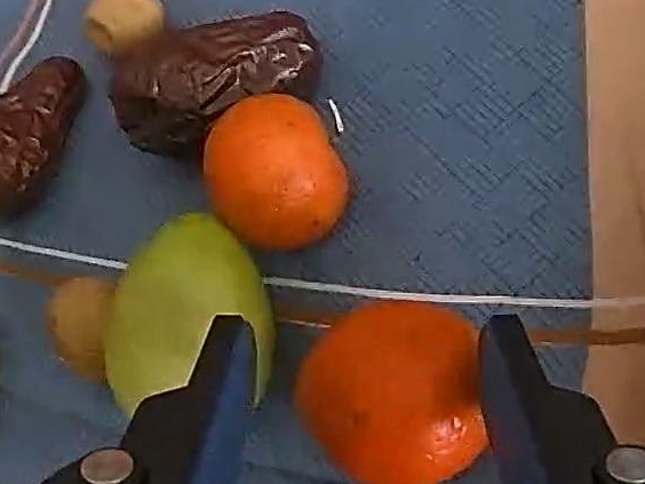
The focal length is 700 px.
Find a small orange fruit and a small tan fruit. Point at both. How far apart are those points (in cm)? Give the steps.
Small orange fruit: pixel (277, 181), depth ≈ 14.6 cm
Small tan fruit: pixel (124, 16), depth ≈ 19.7 cm
Difference across the image ≈ 7.0 cm
Depth difference = 19.7 - 14.6 = 5.1 cm
Total distance = sqrt(difference across the image^2 + depth difference^2) = sqrt(7.0^2 + 5.1^2) = 8.7 cm
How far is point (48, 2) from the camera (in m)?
0.234
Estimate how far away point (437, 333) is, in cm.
12.3
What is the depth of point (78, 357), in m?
0.155
